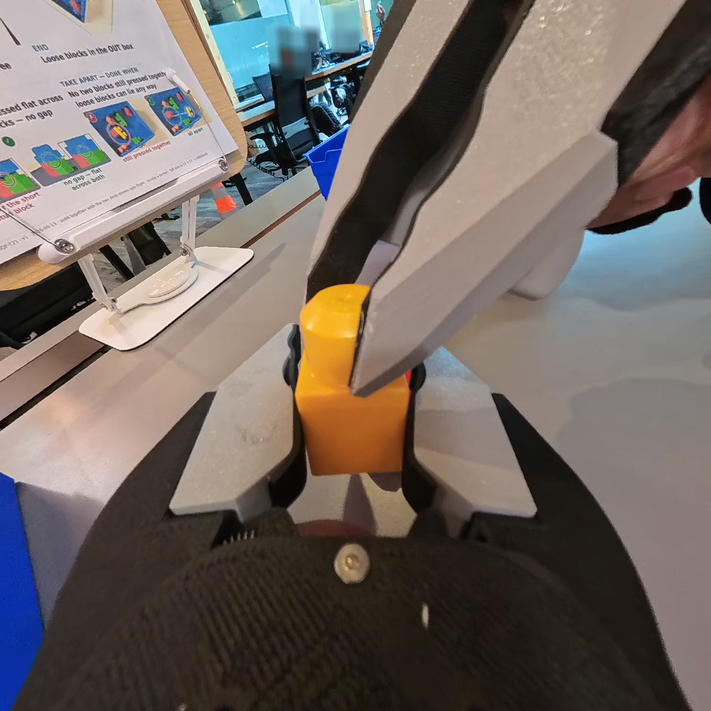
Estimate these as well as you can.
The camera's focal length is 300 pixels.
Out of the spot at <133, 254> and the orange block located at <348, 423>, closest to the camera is the orange block located at <348, 423>.
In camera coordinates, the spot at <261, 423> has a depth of 8 cm.
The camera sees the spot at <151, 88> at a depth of 30 cm.
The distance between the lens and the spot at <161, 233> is 346 cm.
